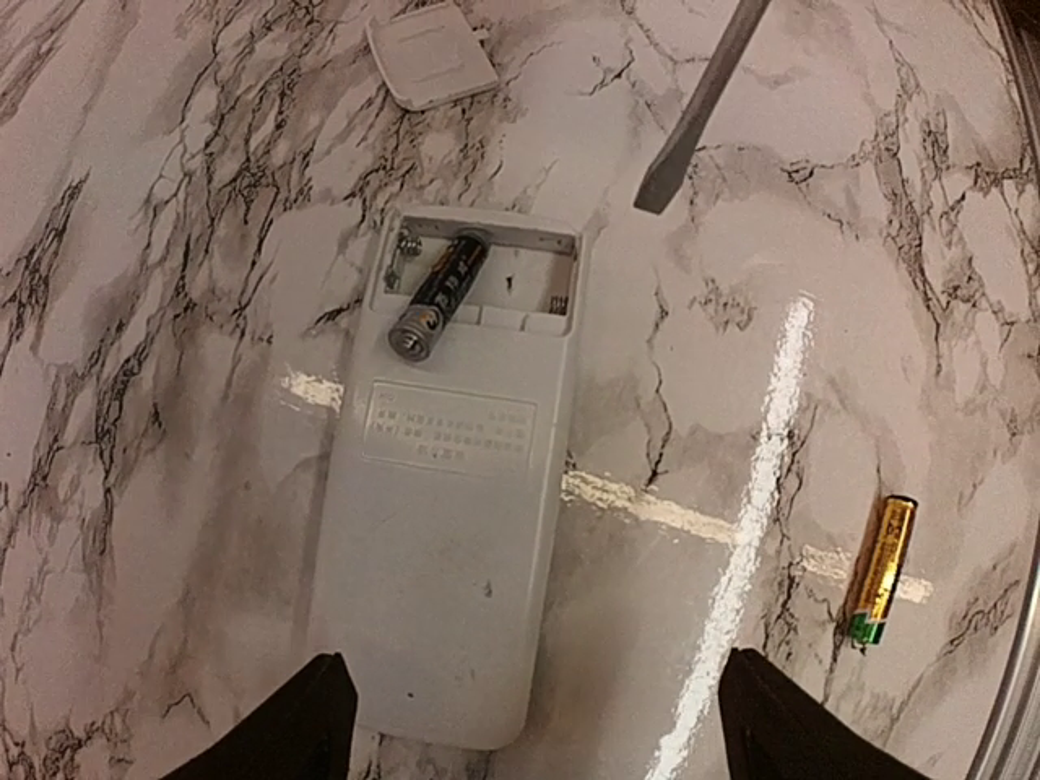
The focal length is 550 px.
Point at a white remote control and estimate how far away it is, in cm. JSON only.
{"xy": [447, 538], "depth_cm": 11.6}
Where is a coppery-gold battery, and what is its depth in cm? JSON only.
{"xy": [878, 569], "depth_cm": 12.6}
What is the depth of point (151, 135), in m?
0.156
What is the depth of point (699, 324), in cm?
14.5
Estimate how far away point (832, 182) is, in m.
0.155
